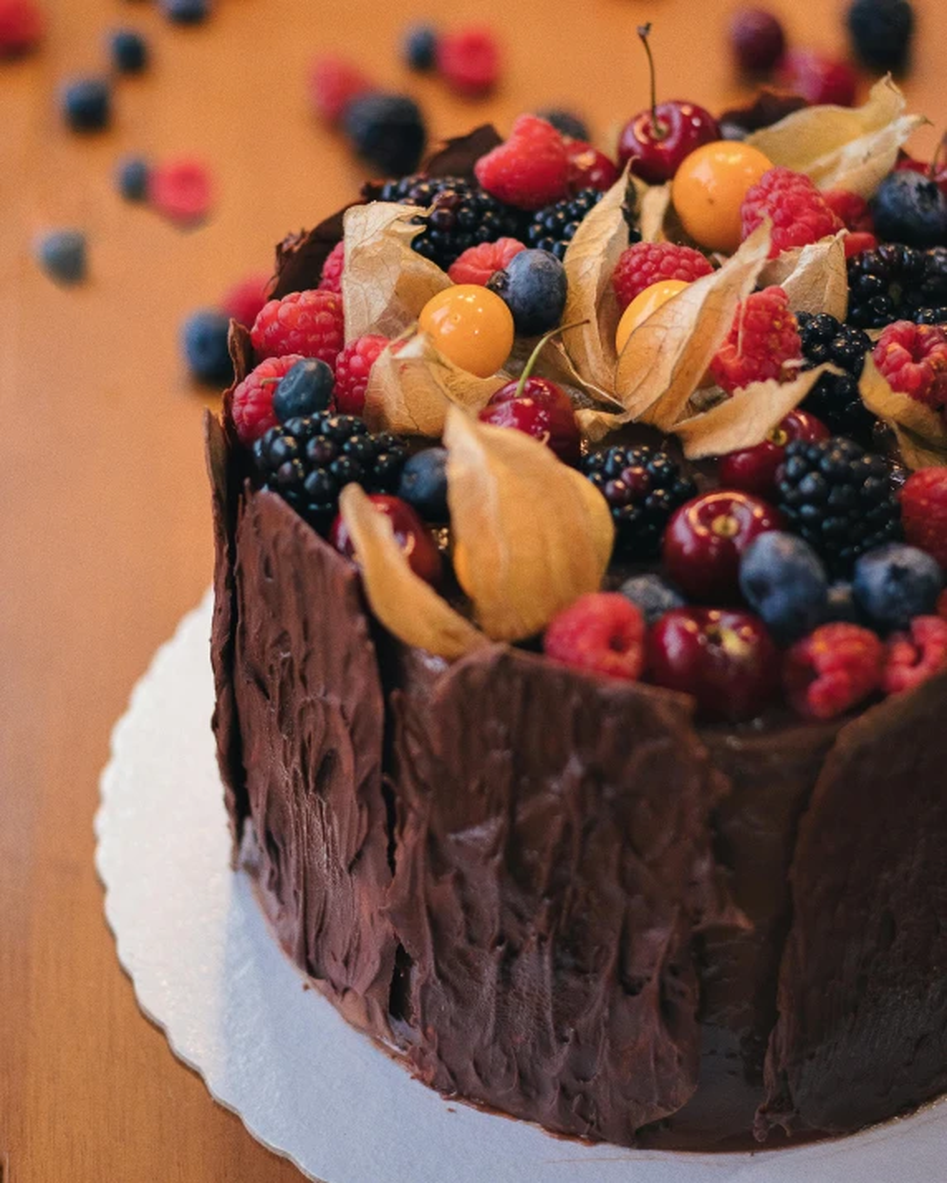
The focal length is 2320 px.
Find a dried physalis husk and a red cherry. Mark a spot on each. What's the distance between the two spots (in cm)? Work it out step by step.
Dried physalis husk: at (520, 526), depth ≈ 36.2 cm
Red cherry: at (716, 660), depth ≈ 35.7 cm
Offset across the image ≈ 3.6 cm
Depth offset = 36.2 - 35.7 = 0.5 cm
Straight-line distance = sqrt(offset across the image^2 + depth offset^2) = sqrt(3.6^2 + 0.5^2) = 3.6 cm
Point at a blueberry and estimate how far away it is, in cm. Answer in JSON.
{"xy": [785, 584], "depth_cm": 36.0}
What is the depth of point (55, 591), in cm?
53.0
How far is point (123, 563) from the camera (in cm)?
53.7
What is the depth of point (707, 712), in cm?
36.1
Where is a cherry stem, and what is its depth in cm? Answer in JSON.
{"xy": [654, 118], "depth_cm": 47.4}
